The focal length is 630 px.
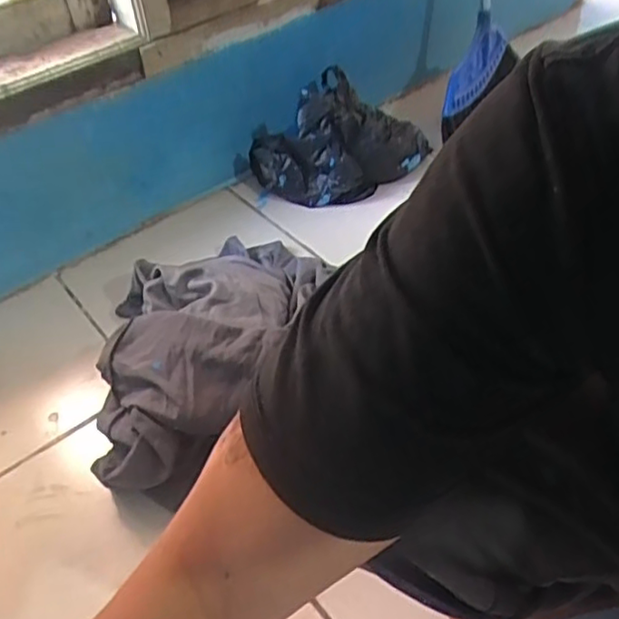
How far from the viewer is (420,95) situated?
1.254 meters

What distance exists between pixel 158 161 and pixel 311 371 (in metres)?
0.919

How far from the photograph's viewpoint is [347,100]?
980mm

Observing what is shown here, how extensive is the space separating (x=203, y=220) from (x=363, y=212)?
0.845 feet

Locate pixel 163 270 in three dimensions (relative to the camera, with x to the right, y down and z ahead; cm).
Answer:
(-17.9, -4.7, 78.1)

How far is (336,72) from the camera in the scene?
1041 millimetres

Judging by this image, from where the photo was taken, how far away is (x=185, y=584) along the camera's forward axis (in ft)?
0.878

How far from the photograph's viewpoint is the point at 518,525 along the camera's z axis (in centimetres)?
31.0

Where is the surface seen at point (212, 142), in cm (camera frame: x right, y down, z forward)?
(-17.0, -29.2, 111.5)

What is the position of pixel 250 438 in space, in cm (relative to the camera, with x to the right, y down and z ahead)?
(-2.6, 5.6, 27.5)

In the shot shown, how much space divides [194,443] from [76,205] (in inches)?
22.03

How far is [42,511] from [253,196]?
0.595 meters

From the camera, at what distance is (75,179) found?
0.988 metres

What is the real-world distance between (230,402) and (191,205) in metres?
0.481

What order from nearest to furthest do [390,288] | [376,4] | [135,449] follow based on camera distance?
[390,288] < [135,449] < [376,4]

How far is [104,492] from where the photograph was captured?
665 millimetres

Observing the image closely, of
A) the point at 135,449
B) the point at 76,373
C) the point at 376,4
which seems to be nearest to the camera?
the point at 135,449

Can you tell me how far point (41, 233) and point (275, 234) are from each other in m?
0.390

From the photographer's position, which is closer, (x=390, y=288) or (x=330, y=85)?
(x=390, y=288)

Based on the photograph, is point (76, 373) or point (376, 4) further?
point (376, 4)

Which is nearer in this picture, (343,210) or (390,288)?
(390,288)

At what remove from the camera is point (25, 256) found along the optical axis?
1047mm

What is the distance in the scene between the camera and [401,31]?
113.4 centimetres
